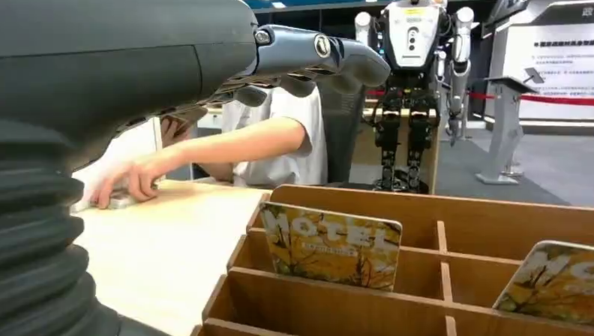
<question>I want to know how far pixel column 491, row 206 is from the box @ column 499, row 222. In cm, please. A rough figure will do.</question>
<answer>~1 centimeter</answer>
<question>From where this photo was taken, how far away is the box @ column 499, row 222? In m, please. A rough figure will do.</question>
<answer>0.15 meters.</answer>
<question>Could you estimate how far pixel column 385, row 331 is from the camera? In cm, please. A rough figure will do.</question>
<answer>Looks like 13 centimeters.</answer>
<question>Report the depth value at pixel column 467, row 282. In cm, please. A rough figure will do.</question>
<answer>I'd say 14 centimeters.</answer>
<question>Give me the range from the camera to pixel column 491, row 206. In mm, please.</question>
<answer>That's 154 millimeters.</answer>
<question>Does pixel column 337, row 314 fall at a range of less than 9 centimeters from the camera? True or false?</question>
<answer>false</answer>
